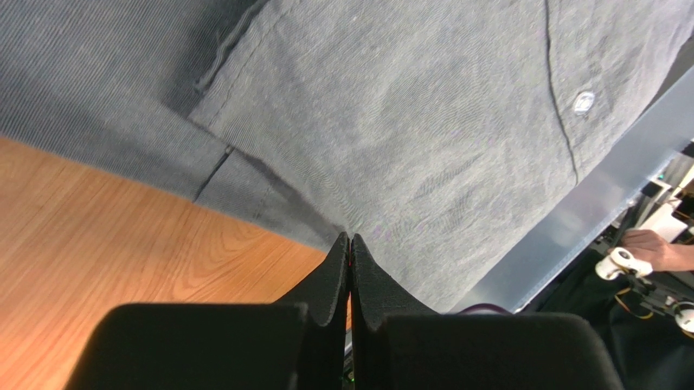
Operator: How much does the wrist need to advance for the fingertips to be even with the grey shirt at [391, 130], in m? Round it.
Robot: It's 0.05m.
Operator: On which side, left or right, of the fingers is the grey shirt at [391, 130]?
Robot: My answer: right.
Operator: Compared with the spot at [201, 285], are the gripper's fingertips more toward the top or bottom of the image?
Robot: The gripper's fingertips are nearer the top of the image than the spot at [201, 285].
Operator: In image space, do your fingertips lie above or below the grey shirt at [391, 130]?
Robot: In the image, the fingertips are below the grey shirt at [391, 130].
